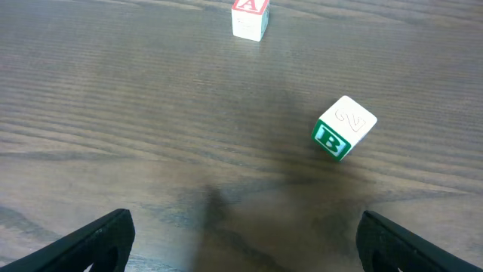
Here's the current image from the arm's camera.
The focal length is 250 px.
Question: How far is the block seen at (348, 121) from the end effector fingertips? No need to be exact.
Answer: 12 centimeters.

